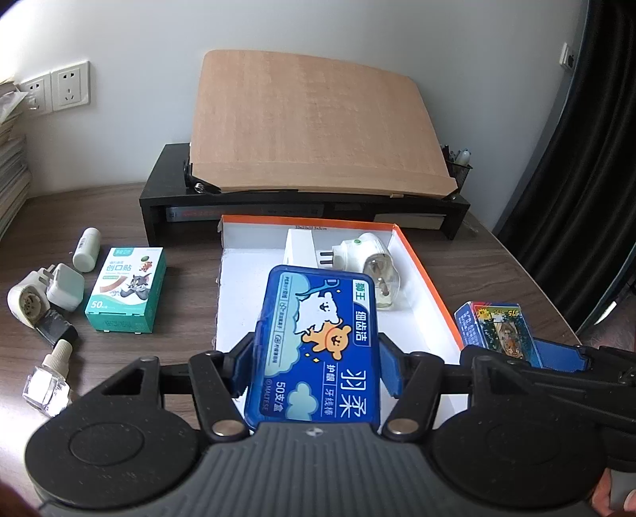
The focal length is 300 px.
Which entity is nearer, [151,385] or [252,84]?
[151,385]

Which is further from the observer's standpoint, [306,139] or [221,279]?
[306,139]

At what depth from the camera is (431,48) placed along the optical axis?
0.44 m

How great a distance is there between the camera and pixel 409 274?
1.166ft

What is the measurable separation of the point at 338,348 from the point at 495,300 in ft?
1.23

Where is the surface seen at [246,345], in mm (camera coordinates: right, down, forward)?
(-31, 32, 124)

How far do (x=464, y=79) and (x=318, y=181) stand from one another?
476 mm

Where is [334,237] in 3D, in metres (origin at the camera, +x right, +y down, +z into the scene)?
(0.022, -0.045, 0.382)

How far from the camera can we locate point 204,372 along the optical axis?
3.44 inches

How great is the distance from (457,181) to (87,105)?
758 millimetres

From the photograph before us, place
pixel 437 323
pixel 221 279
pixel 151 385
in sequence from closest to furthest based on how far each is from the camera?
pixel 151 385
pixel 437 323
pixel 221 279

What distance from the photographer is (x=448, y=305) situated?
36.8 cm

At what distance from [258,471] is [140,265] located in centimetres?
30.1

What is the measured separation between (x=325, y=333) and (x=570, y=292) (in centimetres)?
89.5

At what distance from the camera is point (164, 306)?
0.29 m

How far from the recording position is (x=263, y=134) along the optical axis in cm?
35.5

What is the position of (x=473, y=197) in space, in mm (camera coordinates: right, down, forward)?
(448, -213, 750)

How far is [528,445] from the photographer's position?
0.145 feet

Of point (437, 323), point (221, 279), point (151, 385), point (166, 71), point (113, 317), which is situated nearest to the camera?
point (151, 385)

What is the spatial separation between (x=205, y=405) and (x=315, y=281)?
94mm

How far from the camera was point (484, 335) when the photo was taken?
16.1 centimetres

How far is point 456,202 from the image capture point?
0.43 metres
